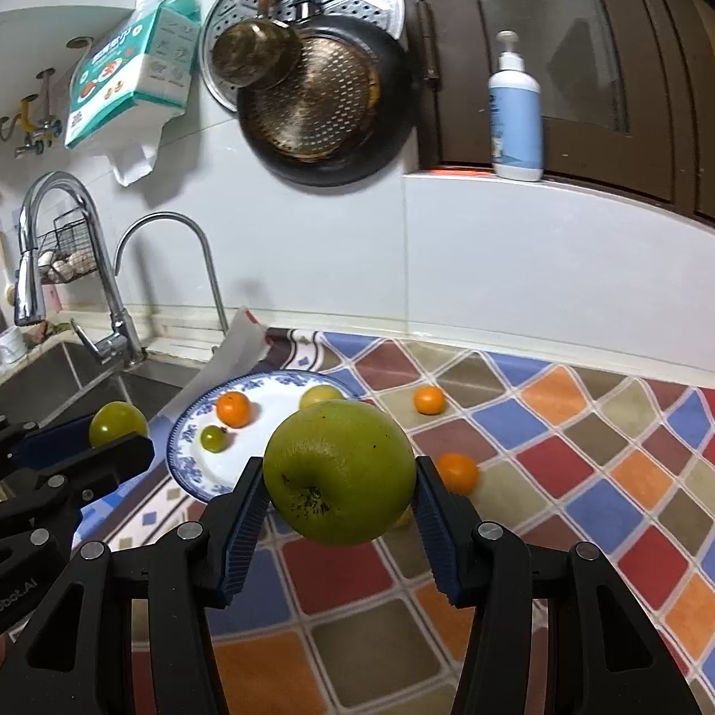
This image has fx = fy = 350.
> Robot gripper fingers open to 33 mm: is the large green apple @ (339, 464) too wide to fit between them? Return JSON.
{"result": true}
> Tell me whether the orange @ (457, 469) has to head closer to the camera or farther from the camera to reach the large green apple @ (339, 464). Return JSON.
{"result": "closer"}
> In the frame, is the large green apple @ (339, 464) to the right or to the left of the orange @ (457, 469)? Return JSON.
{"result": "left"}
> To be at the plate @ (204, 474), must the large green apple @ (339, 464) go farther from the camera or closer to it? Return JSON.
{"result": "farther"}
